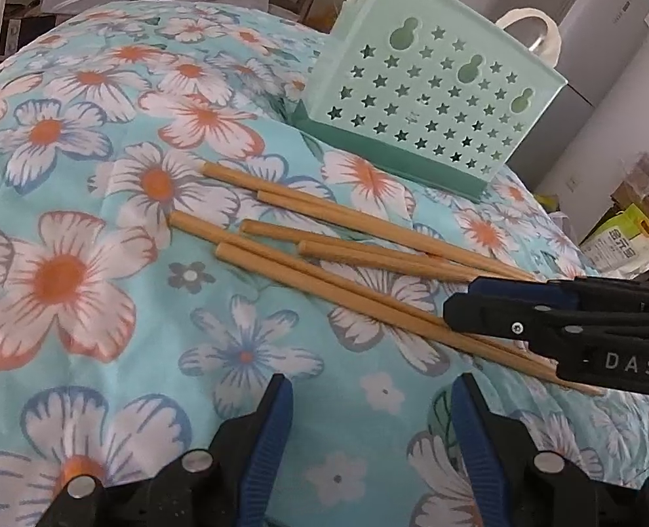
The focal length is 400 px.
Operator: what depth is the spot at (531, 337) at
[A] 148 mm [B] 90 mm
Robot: [A] 148 mm
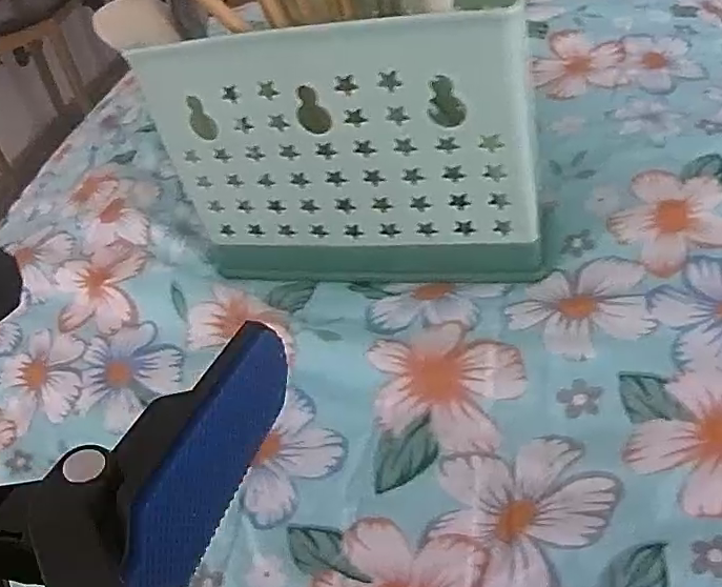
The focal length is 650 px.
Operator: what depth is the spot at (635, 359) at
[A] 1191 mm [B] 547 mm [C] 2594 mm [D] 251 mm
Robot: [D] 251 mm
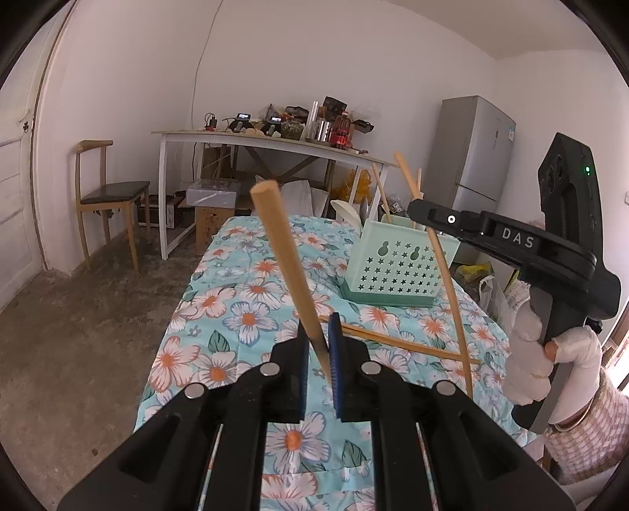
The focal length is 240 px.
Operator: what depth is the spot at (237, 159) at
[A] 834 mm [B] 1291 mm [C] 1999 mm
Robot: [C] 1999 mm
